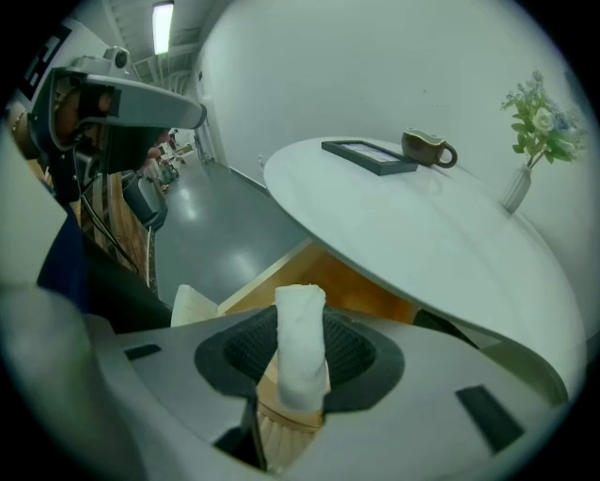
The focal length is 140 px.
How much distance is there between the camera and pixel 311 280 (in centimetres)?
31.7

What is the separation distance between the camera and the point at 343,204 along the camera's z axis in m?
0.124

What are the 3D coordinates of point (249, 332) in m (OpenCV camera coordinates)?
(-0.026, 0.048, 0.064)

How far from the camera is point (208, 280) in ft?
2.903

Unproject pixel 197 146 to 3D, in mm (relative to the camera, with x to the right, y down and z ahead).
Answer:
(-2335, -2142, 2461)

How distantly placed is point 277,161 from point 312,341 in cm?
23.9

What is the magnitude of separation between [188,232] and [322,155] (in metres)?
1.489

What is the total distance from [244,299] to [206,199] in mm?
1859

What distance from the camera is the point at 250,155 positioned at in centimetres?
134.8

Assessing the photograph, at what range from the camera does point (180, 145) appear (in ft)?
10.184

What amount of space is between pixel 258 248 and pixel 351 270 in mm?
858

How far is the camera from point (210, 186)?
69.97 inches

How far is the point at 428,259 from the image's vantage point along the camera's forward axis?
0.081 metres

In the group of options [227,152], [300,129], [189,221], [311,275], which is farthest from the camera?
[227,152]

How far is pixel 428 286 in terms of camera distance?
68mm

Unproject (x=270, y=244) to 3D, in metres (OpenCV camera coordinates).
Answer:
(-0.229, 0.029, 1.083)

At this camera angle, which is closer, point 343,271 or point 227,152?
point 343,271

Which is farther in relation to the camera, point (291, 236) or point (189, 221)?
point (189, 221)

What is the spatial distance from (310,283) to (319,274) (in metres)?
0.031

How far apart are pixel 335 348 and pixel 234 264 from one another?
1.029 m

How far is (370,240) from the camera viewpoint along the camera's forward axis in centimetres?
9.5

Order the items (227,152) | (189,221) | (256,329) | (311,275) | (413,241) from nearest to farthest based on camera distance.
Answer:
(256,329)
(413,241)
(311,275)
(189,221)
(227,152)

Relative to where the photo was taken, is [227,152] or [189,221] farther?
[227,152]
